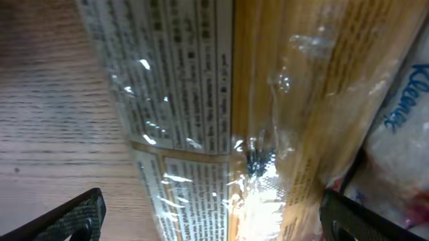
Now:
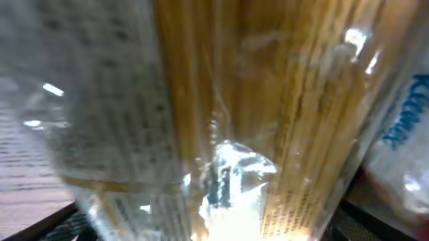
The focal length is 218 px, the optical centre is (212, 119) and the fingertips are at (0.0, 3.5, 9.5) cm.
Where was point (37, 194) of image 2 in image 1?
[83, 169]
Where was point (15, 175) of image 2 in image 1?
[68, 151]
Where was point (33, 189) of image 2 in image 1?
[81, 164]
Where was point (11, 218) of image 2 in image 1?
[58, 191]
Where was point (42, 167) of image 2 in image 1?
[92, 144]
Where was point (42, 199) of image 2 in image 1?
[86, 174]
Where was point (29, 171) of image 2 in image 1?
[80, 148]
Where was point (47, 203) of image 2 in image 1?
[89, 178]
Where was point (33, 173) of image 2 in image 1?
[83, 149]
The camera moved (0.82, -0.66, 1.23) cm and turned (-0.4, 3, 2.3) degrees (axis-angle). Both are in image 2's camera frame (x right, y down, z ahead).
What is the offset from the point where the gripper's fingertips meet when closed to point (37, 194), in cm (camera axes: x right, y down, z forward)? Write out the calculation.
In image 1: (83, 169)
Lens distortion: small
With the camera's turn undone = (83, 169) rotated by (0.4, -3, -2.3) degrees = (70, 175)
Parallax in x = 70 - 37 = 33 px
Pixels from centre = 70 - 212 = -142 px
Depth = (focal length * move right - pixels from centre * move ahead) / parallax = (218 * 0.82 - (-142) * 1.23) / 33 = (178.76 - (-174.66)) / 33 = 353.42 / 33 = 10.7 cm
Right of the camera = (x - centre x) * depth / focal length = (37 - 212) * 10.7 / 218 = -8.6 cm
Down from the camera = (y - centre y) * depth / focal length = (194 - 119) * 10.7 / 218 = 3.7 cm
Offset = (right, down, depth) - fingertips = (-8.6, 3.7, 10.7) - (0.0, 3.5, 9.5) = (-8.6, 0.2, 1.2) cm
Between the fingers? no
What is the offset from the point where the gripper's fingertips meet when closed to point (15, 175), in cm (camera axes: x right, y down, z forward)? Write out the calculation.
In image 1: (68, 151)
Lens distortion: small
With the camera's turn undone = (68, 151) rotated by (0.4, -3, -2.3) degrees = (53, 157)
Parallax in x = 53 - 15 = 38 px
Pixels from centre = 53 - 212 = -159 px
Depth = (focal length * move right - pixels from centre * move ahead) / parallax = (218 * 0.82 - (-159) * 1.23) / 38 = (178.76 - (-195.57)) / 38 = 374.33 / 38 = 9.9 cm
Right of the camera = (x - centre x) * depth / focal length = (15 - 212) * 9.9 / 218 = -8.9 cm
Down from the camera = (y - centre y) * depth / focal length = (175 - 119) * 9.9 / 218 = 2.5 cm
Offset = (right, down, depth) - fingertips = (-8.9, 2.5, 9.9) - (0.0, 3.5, 9.5) = (-8.9, -1.0, 0.4) cm
Between the fingers? no
